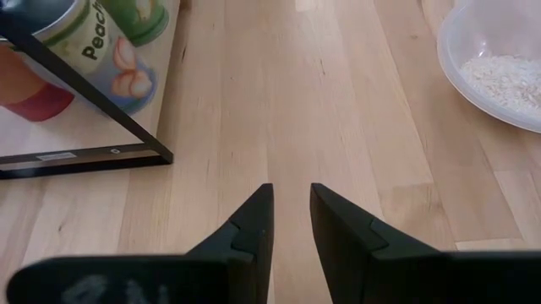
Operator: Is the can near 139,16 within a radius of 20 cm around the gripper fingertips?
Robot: No
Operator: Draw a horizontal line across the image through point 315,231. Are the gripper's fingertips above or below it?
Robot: Above
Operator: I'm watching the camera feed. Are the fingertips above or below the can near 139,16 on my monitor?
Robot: Below
